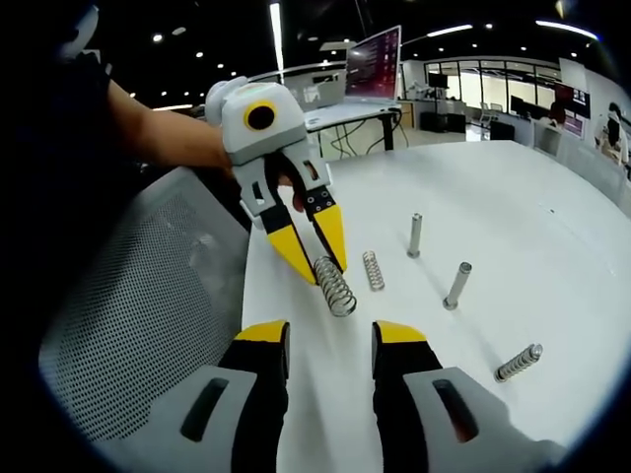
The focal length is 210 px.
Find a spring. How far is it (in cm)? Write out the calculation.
Position in the image: (338, 295)
Opposite edges: (322, 292), (344, 281)
Span in the image = √((344 − 322)² + (292 − 281)²) = 25 px
Actual span ≈ 1.6 cm
Depth = focal length × actual span ÷ span in the image = 210 × 1.6 ÷ 25 = 13.4 cm
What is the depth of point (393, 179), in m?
0.44
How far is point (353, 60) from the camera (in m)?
0.56
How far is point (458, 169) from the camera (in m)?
0.44
